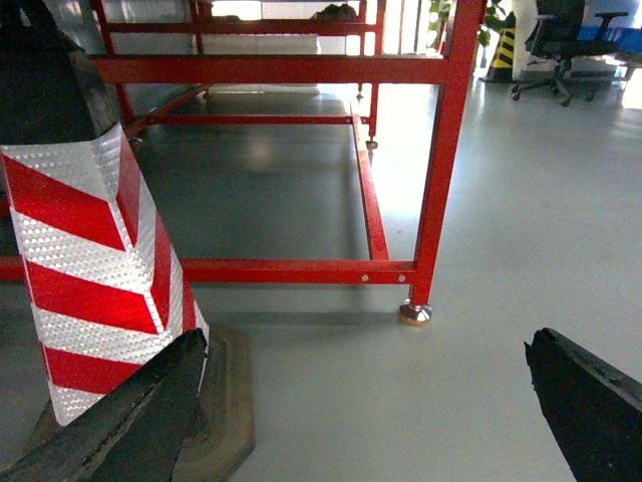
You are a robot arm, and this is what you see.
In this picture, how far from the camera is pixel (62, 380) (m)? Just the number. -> 0.540
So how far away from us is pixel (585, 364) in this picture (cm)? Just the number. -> 8.5
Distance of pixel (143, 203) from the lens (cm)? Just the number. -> 53.7
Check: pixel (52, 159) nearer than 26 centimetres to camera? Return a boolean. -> false
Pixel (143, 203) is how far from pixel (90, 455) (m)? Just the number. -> 0.529
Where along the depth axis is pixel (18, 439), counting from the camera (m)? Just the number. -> 0.682
